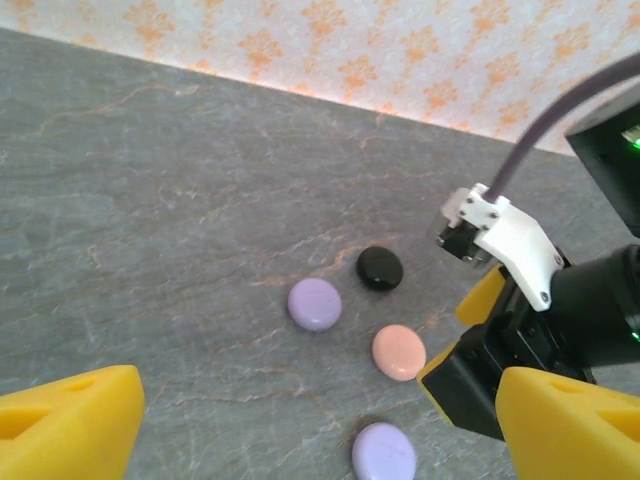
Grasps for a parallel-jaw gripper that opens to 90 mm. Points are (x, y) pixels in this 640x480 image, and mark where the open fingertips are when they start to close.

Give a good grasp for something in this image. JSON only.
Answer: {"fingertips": [[280, 287], [344, 330]]}

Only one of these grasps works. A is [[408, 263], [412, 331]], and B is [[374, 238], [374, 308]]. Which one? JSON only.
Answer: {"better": "B", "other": "misses"}

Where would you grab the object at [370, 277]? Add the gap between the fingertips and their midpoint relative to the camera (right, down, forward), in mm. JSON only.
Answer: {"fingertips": [[350, 251], [403, 294]], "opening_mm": 70, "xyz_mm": [64, 33, 408]}

